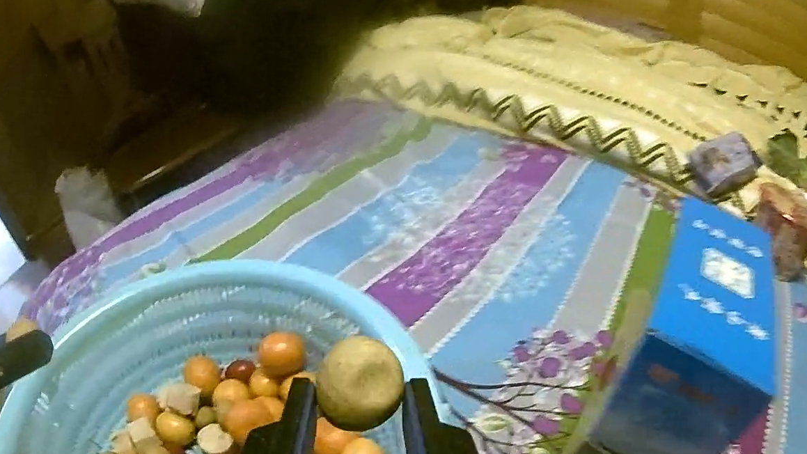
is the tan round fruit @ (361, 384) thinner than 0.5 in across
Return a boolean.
false

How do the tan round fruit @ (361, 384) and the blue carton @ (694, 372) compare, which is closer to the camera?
The nearer one is the tan round fruit.

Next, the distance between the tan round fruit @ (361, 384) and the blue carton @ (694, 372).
About 16.7 cm apart.

